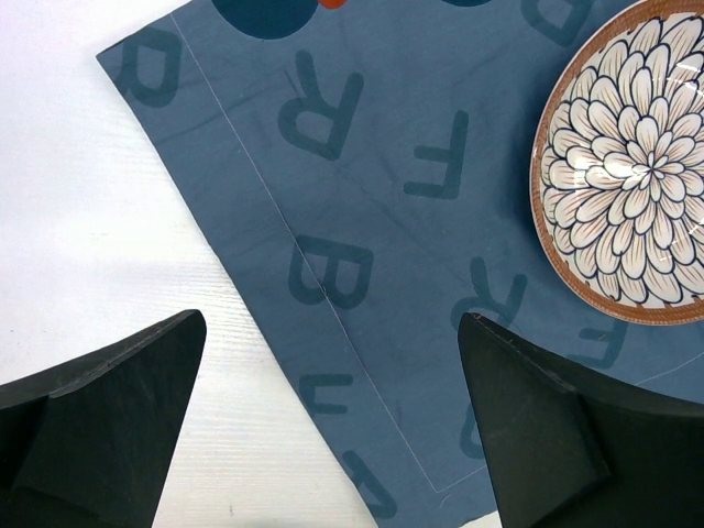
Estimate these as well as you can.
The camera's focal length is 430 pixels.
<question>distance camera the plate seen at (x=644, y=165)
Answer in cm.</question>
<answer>28.8 cm</answer>
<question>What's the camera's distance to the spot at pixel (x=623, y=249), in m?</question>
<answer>0.298 m</answer>
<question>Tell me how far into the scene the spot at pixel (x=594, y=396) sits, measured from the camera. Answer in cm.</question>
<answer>7.5 cm</answer>
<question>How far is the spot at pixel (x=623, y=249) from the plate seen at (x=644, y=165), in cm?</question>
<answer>5.8 cm</answer>
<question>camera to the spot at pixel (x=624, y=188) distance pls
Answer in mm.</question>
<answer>290 mm</answer>
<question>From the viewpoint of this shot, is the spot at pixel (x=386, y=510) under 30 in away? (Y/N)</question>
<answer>Y</answer>
